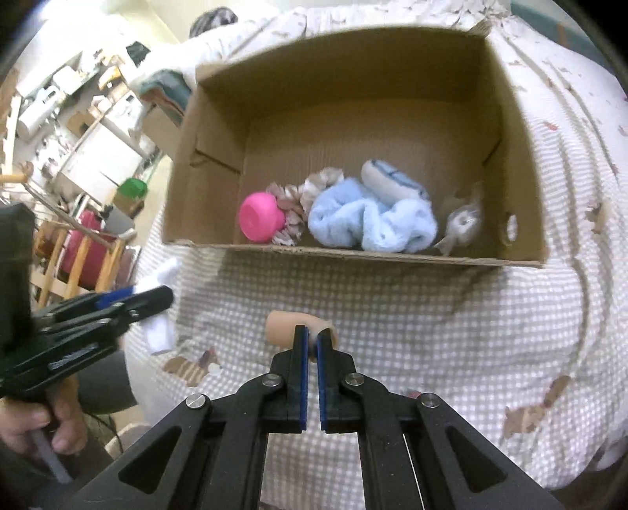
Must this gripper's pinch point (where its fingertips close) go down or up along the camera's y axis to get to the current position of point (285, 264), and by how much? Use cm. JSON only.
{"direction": "up", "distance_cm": 4.3}

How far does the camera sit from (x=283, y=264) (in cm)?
21.0

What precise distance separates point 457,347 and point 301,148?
0.782 ft

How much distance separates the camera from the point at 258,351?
19.9cm

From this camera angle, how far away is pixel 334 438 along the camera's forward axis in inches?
5.74

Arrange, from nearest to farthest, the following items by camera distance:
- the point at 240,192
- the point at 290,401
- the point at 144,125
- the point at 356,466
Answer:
the point at 290,401
the point at 356,466
the point at 240,192
the point at 144,125

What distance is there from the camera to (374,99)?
20.5cm

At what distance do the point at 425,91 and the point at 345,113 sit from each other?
91 millimetres

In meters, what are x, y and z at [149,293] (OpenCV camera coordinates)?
(-0.118, 0.016, 0.146)

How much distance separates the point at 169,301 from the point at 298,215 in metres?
0.137

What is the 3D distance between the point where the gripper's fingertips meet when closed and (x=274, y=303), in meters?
0.081

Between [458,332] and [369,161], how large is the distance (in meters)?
0.146

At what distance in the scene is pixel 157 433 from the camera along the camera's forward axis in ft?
0.156

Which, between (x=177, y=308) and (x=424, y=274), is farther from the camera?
(x=177, y=308)

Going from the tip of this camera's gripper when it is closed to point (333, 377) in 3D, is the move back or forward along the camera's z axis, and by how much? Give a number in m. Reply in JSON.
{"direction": "back", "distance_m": 0.046}

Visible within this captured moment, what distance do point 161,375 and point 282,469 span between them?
0.536 ft

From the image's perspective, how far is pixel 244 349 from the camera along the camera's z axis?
20.4 centimetres

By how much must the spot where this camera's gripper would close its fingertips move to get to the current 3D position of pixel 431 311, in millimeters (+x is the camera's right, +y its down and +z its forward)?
(83, -9, 25)

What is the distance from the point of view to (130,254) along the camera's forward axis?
126.8 centimetres

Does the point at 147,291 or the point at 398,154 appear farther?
the point at 398,154

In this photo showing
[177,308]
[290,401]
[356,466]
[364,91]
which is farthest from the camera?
[177,308]

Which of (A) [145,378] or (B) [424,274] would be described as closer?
(B) [424,274]

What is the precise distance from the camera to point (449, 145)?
7.02 inches

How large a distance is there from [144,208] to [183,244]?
1877mm

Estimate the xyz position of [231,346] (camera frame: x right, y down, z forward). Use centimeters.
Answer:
(-7.5, 7.0, 21.0)

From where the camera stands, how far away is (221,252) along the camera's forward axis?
246 millimetres

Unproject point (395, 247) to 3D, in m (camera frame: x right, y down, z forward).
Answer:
(0.055, -0.016, 0.151)
